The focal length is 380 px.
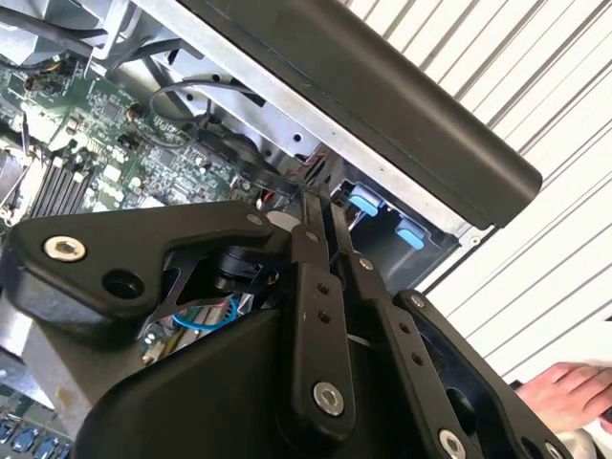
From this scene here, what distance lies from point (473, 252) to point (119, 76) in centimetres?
36.5

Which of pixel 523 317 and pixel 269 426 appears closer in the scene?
pixel 269 426

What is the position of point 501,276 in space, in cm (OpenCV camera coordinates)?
(20.0, 5.0, 38.2)

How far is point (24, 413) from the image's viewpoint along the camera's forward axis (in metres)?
0.370

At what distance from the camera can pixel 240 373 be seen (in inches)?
2.80

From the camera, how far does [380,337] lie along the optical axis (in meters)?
0.092

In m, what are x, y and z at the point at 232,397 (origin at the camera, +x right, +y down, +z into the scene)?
(-0.013, 0.030, 0.066)

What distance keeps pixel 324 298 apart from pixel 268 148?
265 millimetres

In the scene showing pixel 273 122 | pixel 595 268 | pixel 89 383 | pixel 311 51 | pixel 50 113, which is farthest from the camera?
pixel 595 268

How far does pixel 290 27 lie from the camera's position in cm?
15.2

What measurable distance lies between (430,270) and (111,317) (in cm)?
17.5

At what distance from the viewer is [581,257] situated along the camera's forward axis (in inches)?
14.32

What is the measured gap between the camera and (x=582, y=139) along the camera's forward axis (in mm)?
316

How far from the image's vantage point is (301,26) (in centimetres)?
15.2

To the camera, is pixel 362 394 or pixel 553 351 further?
pixel 553 351

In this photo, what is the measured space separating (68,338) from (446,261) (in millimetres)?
177

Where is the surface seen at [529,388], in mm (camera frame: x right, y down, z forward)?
(339, 243, 565)

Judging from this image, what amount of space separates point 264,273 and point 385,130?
3.66 inches

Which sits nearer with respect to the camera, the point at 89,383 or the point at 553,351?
the point at 89,383

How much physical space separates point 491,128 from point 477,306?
189 mm

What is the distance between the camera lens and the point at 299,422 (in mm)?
61

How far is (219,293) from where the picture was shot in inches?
4.16

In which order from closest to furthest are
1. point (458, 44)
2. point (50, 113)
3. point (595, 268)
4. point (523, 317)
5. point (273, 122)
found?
point (273, 122)
point (458, 44)
point (50, 113)
point (595, 268)
point (523, 317)
